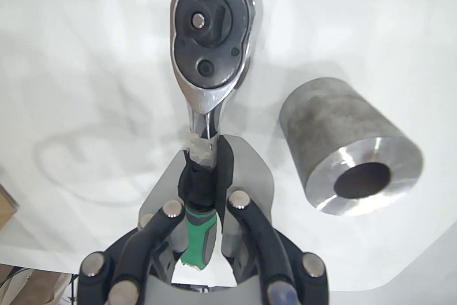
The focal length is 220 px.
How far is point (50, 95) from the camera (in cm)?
11.9
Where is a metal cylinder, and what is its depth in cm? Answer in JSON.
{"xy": [355, 162], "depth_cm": 6.6}
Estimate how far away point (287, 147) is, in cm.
12.9
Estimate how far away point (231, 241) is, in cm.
8.4
